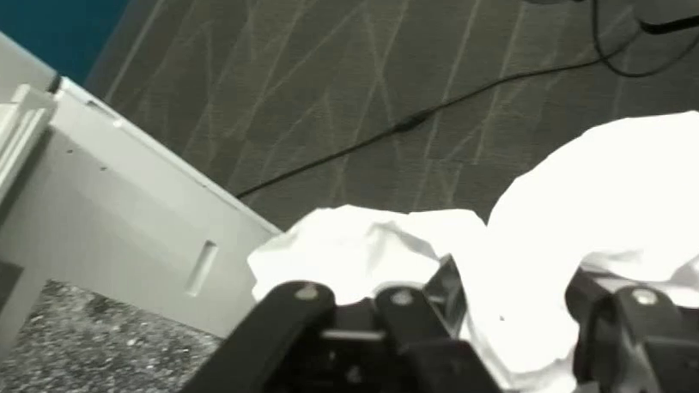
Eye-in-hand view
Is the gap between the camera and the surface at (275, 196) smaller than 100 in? yes
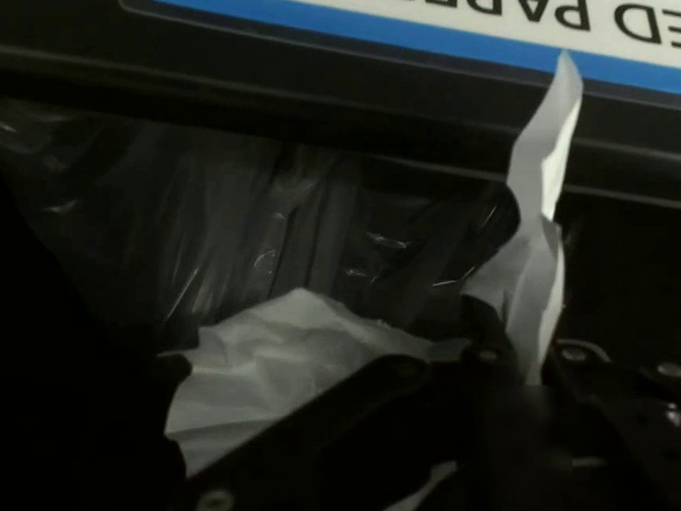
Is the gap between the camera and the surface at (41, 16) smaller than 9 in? yes
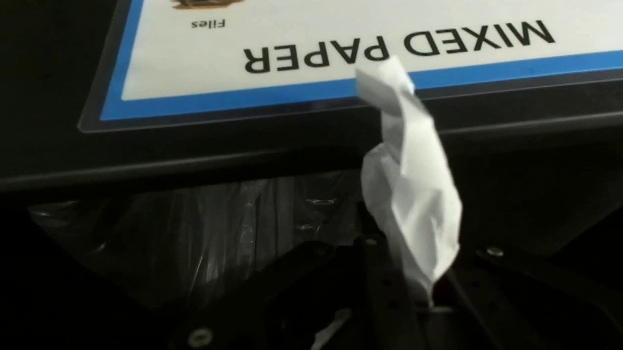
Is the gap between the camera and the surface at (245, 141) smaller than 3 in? no
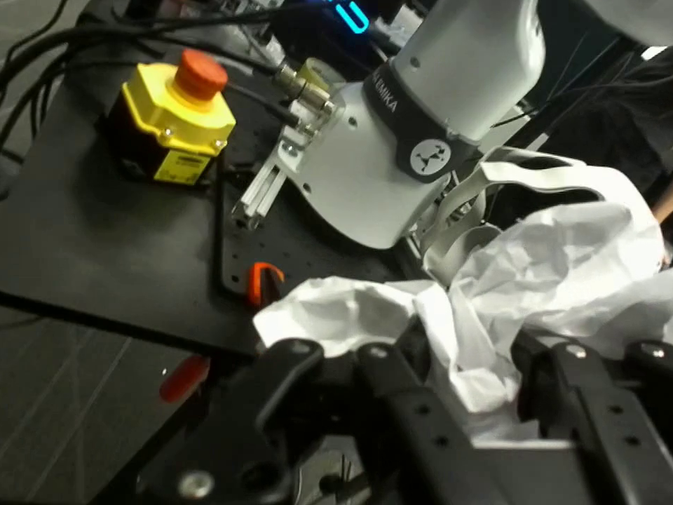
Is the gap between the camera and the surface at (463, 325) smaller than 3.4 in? no
